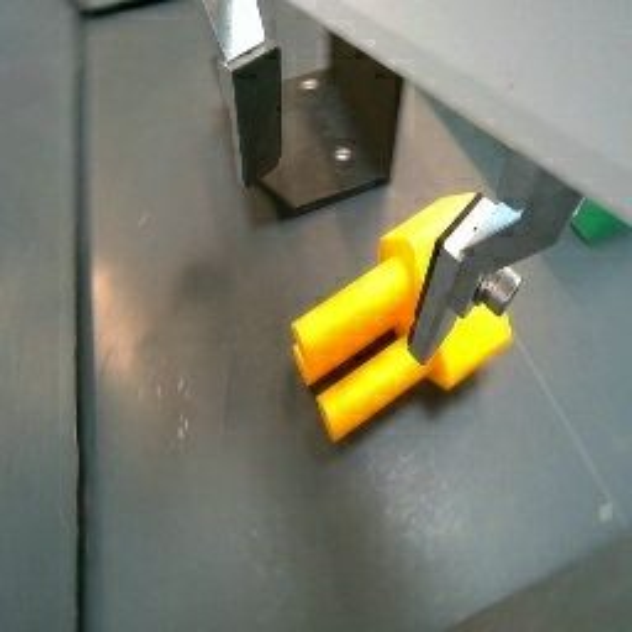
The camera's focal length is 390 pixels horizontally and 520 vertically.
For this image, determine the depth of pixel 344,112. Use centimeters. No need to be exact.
The depth is 32 centimeters.
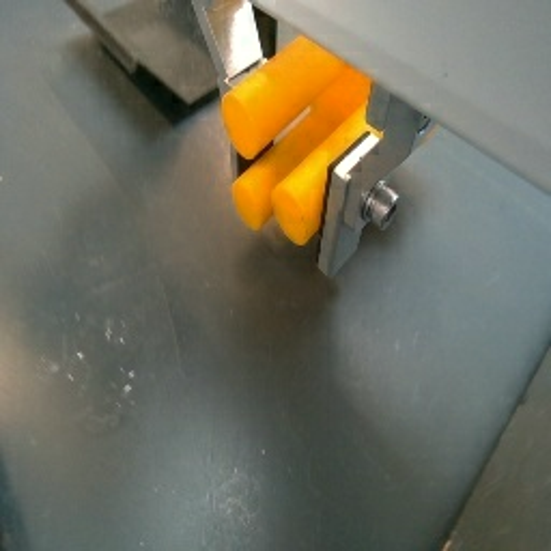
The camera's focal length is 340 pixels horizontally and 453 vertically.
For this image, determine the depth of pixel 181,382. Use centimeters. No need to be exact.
The depth is 14 centimeters.
